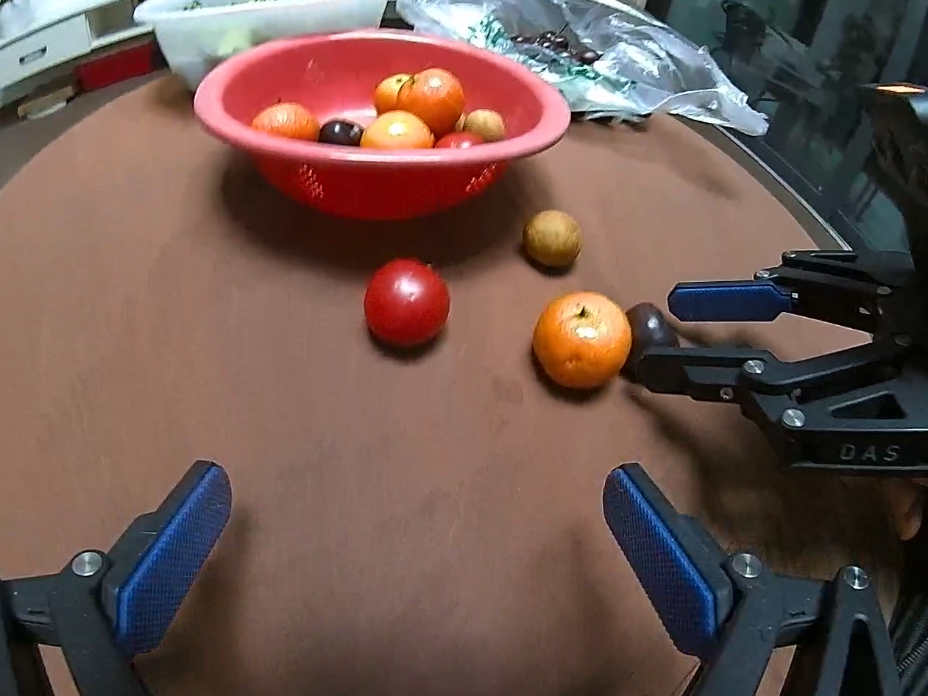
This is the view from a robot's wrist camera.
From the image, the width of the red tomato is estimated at 0.031 m.
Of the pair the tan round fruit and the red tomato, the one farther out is the tan round fruit.
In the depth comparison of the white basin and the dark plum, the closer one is the dark plum.
